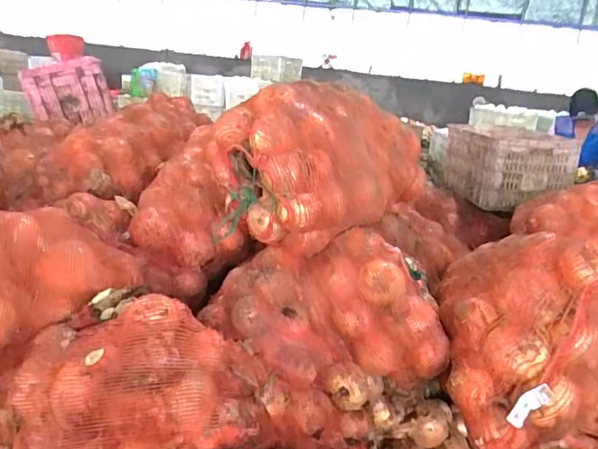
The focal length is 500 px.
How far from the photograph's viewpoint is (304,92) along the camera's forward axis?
102.0 centimetres

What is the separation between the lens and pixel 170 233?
1.083 meters

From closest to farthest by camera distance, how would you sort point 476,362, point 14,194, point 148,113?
1. point 476,362
2. point 14,194
3. point 148,113

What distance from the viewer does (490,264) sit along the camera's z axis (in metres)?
1.037

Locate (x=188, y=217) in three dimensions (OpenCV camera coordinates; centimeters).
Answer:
(-24.0, -1.6, 108.9)

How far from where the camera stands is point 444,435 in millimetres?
1072

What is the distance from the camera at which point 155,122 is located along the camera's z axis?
4.772 ft

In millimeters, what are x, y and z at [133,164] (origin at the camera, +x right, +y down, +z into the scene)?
(-442, -158, 1332)

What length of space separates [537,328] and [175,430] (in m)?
0.610

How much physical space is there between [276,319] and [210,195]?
333 mm

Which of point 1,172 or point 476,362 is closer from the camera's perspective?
point 476,362

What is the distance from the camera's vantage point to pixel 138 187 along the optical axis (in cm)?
131.2

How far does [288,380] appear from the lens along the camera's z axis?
36.16 inches

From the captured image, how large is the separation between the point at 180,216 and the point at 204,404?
50.8 cm

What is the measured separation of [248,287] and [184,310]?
0.258 metres

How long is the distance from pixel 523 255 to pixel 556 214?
2.119 feet

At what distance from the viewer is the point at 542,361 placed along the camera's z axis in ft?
2.712

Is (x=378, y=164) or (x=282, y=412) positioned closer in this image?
(x=282, y=412)

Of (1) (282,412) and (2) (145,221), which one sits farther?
(2) (145,221)

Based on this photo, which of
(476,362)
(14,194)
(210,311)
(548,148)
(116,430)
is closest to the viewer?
(116,430)

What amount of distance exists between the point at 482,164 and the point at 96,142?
4.306 feet

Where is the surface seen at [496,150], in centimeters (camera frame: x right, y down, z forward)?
(68.5, -25.7, 173.5)

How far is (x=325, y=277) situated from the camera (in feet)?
3.174
